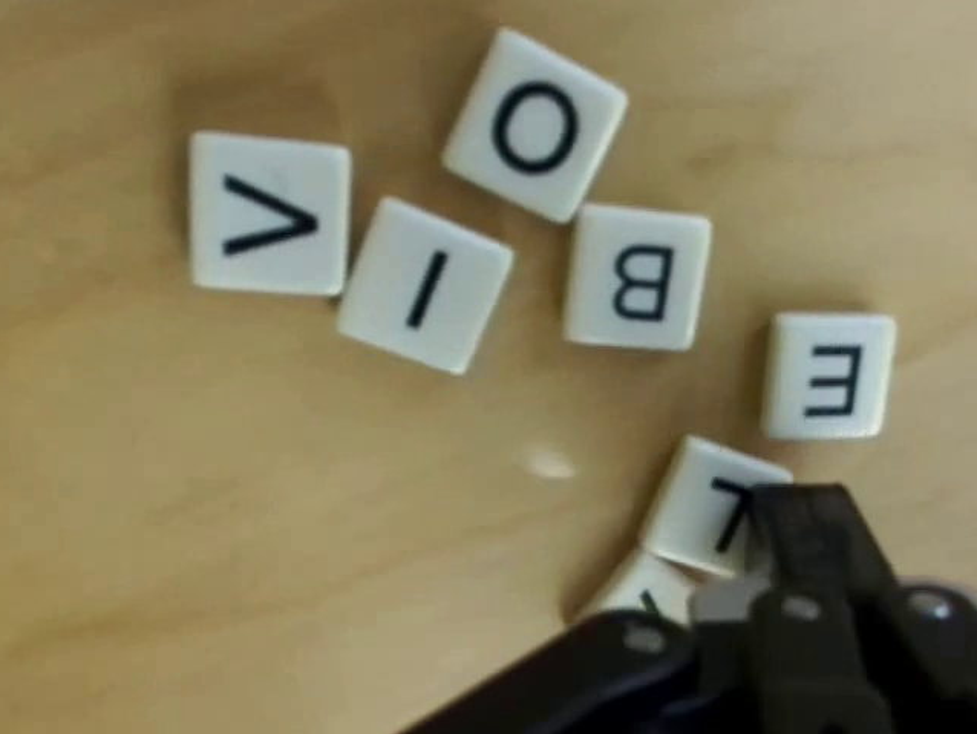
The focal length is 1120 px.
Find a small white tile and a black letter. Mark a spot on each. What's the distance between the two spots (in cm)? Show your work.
Small white tile: pixel (539, 121), depth ≈ 14.1 cm
Black letter: pixel (634, 252), depth ≈ 15.0 cm
Difference across the image ≈ 1.9 cm
Depth difference = 15.0 − 14.1 = 0.9 cm
Straight-line distance = √(difference across the image² + depth difference²) = √(1.9² + 0.9²) = 2.1 cm
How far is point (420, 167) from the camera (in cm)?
14.3
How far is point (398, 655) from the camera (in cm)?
16.8
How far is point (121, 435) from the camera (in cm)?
14.6
